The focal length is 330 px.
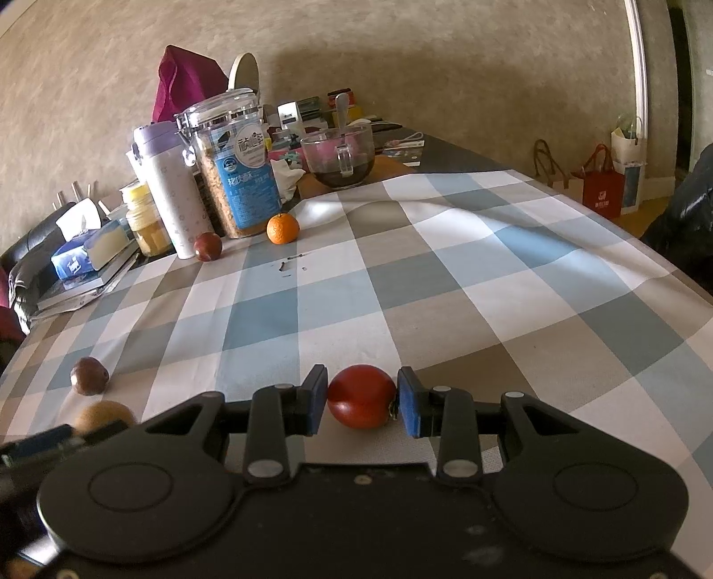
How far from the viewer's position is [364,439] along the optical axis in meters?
0.160

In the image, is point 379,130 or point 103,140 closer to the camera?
point 379,130

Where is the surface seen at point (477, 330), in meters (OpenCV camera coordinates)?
(0.073, 0.025, 0.207)

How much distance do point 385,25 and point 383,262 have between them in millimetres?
1429

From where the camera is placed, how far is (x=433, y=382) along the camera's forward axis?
7.15 inches

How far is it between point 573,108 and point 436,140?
56.16 inches

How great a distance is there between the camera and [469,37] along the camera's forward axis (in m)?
1.182

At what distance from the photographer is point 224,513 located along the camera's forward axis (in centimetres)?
4.2

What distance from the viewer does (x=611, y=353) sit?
16.2cm

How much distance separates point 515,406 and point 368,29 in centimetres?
158.9

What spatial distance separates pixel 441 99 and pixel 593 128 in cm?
102.8

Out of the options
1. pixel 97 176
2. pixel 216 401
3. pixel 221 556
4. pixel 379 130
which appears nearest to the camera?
pixel 221 556

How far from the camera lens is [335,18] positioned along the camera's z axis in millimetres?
1081

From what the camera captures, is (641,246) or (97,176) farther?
(97,176)

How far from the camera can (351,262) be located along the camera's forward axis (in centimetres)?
31.0

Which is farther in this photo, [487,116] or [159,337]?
[487,116]

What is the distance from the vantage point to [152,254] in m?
0.445

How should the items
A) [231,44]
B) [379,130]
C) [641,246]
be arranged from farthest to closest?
[231,44]
[379,130]
[641,246]

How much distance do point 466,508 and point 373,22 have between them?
162.7 cm

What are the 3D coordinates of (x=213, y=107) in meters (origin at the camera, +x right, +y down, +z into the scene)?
(-0.181, -0.220, 0.321)

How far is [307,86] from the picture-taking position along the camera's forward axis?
1244 mm

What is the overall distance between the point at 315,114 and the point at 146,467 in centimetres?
145.4

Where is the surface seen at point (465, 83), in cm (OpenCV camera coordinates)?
(48.2, -100.3, 131.7)
